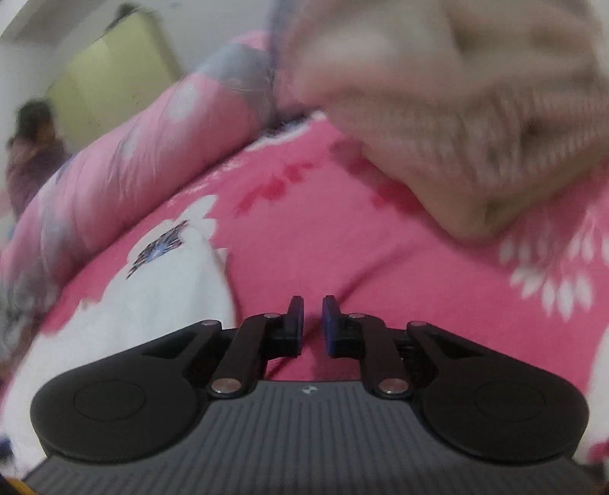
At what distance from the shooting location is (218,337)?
0.285ft

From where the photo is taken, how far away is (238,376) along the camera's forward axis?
0.061 meters

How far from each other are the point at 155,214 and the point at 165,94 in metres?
0.303

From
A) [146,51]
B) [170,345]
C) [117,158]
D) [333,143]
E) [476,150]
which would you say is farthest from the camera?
[146,51]

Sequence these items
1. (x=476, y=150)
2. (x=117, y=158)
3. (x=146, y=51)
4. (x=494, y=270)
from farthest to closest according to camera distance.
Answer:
(x=146, y=51), (x=117, y=158), (x=494, y=270), (x=476, y=150)

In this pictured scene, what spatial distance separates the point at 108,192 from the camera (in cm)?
52.0

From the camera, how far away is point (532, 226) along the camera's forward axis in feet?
0.468

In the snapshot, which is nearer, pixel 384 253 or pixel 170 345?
pixel 170 345

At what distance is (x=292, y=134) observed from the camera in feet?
1.848

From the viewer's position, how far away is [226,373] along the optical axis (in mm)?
62

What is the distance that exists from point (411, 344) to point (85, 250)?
0.748 meters

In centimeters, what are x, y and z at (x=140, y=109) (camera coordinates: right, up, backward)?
(-130.0, 97.8, -174.7)

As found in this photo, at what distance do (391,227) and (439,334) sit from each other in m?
0.144

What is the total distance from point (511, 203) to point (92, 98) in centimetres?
256.8

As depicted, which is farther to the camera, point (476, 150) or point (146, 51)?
point (146, 51)

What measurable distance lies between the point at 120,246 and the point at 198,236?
0.380 metres

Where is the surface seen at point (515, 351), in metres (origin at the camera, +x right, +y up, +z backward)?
(0.096, -0.053, -0.099)

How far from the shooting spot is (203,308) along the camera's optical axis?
0.649 feet

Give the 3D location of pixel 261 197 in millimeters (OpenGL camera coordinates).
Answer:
(-65, 54, -380)

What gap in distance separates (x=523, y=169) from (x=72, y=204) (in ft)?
2.541

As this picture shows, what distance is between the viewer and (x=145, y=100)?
1726 millimetres

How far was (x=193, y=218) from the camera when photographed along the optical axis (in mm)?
436
